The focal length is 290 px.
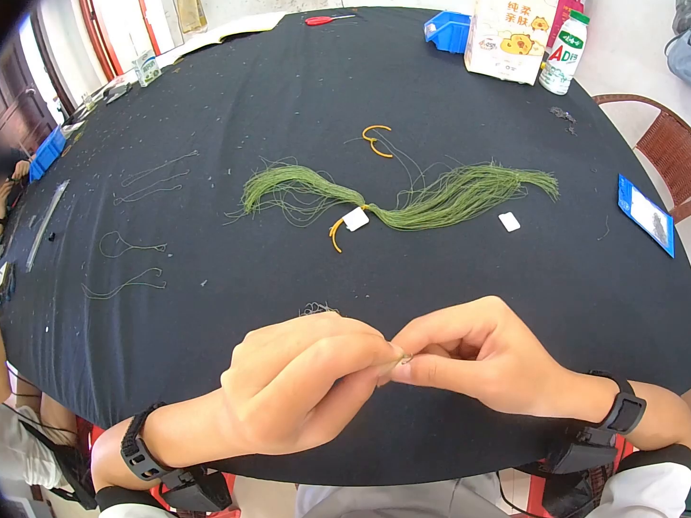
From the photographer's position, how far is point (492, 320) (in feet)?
0.457

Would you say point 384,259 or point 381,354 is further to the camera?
point 384,259

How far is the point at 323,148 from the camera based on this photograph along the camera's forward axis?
33.2 centimetres

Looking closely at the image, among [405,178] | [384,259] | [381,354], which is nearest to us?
[381,354]

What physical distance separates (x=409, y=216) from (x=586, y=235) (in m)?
0.213

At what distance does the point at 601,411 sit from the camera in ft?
0.390

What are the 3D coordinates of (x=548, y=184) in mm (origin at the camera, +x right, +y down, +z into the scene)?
(242, -97, 284)

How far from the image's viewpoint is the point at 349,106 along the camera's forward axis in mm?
371

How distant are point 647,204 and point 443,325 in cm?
43.8

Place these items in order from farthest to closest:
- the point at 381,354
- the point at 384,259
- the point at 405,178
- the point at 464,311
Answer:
the point at 405,178, the point at 384,259, the point at 464,311, the point at 381,354

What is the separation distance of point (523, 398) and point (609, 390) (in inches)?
3.48

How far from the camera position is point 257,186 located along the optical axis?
1.006ft

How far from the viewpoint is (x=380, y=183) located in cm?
29.6

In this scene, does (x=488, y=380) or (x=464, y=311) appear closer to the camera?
(x=488, y=380)

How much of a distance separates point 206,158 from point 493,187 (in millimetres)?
360

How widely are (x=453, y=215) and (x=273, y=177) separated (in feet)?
0.645

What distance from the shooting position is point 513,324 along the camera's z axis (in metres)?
0.138

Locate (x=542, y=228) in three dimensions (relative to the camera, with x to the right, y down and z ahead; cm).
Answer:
(20.9, -3.6, 26.1)

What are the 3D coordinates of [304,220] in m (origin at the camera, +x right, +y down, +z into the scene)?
(-0.040, -0.038, 0.282)

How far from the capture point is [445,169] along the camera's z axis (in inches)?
11.93

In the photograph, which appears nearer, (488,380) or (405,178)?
(488,380)

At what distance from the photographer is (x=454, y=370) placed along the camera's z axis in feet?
0.436

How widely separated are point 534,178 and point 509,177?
1.44 inches
